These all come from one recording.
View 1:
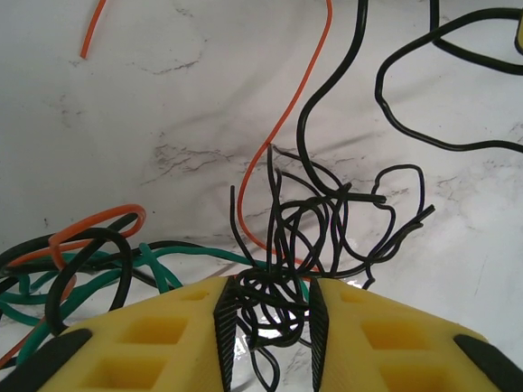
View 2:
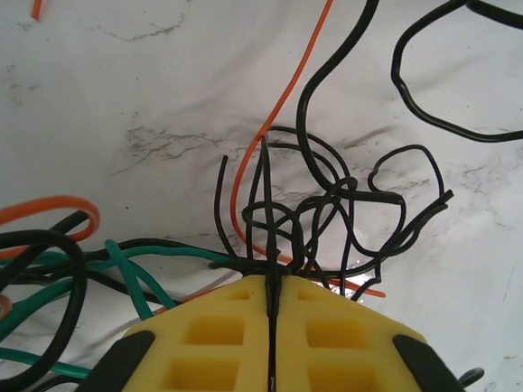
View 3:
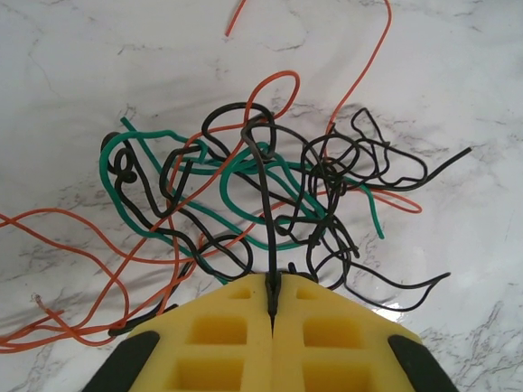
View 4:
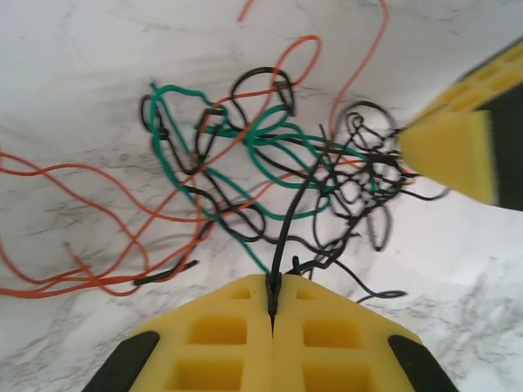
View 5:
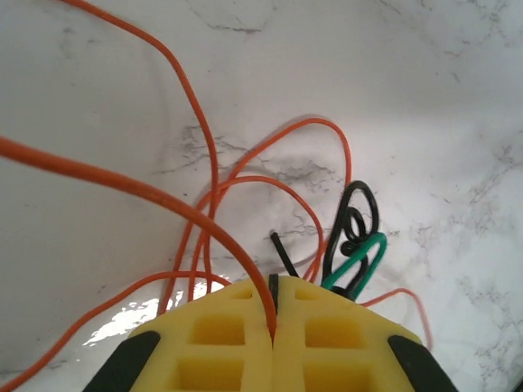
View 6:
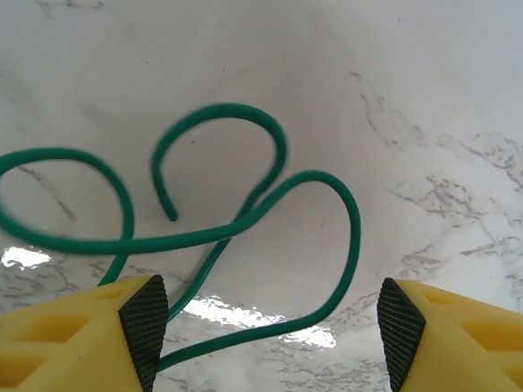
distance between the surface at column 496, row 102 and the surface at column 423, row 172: 4cm.
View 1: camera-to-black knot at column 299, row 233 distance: 16cm.
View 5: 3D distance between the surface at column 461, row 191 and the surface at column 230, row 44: 18cm.
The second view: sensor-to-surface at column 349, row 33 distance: 14cm.
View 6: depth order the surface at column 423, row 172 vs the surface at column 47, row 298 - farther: The surface at column 423, row 172.
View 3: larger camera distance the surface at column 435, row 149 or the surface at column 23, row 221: The surface at column 435, row 149.
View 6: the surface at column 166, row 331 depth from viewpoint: 11cm.
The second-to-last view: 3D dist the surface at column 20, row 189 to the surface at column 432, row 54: 18cm.
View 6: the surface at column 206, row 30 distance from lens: 10cm.
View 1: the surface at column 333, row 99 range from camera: 17cm.
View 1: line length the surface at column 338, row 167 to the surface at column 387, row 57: 6cm.
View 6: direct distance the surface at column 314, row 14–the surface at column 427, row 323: 9cm.
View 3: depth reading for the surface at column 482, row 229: 23cm.
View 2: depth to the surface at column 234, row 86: 13cm.
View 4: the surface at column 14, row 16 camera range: 19cm.
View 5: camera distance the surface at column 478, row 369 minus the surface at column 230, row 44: 17cm.
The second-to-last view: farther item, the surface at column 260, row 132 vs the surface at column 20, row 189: The surface at column 260, row 132.
